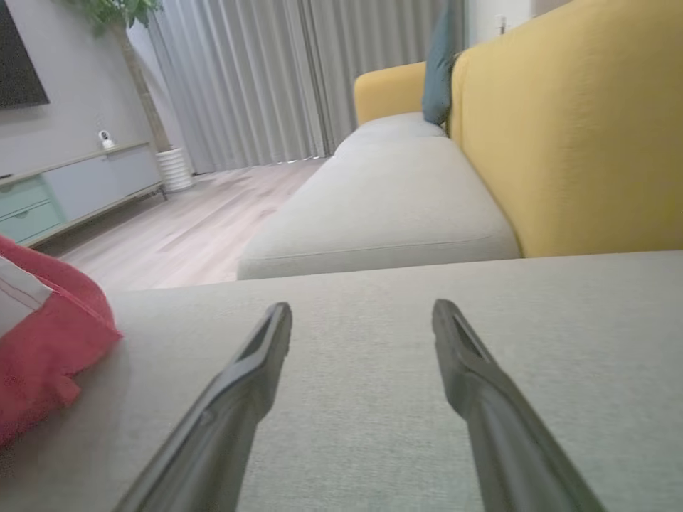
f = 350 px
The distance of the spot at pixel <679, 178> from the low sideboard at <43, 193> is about 280.6 centimeters.
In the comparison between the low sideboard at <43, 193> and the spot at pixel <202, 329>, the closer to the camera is the spot at pixel <202, 329>.
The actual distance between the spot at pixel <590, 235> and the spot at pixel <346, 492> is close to 51.4 centimeters.
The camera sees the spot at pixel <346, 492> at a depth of 20.4 centimeters.
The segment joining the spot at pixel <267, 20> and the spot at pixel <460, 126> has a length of 278.7 centimeters.
